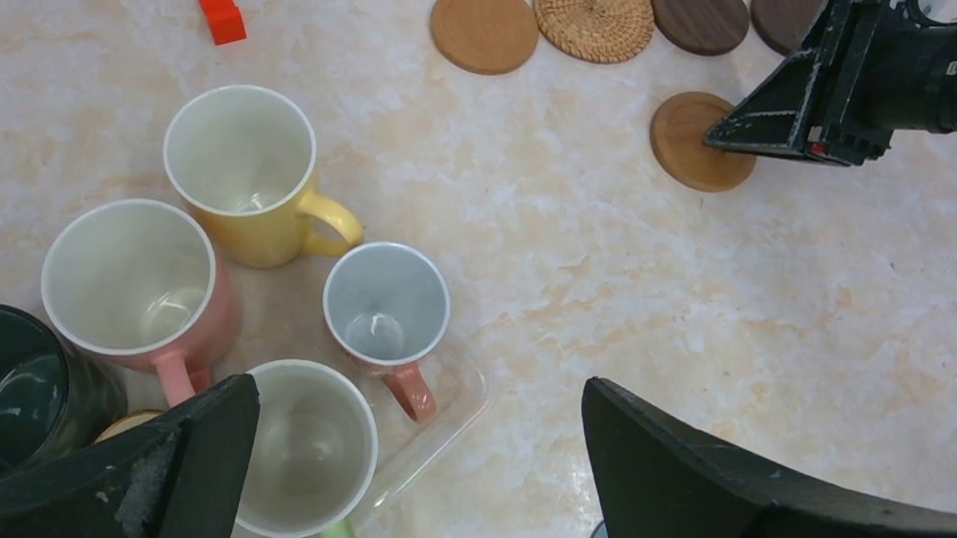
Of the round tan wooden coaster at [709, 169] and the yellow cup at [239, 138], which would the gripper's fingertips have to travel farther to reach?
round tan wooden coaster
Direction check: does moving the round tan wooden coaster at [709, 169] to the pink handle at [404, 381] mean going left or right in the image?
left
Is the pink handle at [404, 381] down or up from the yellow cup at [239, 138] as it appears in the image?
down
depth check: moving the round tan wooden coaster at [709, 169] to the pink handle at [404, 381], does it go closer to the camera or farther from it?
closer
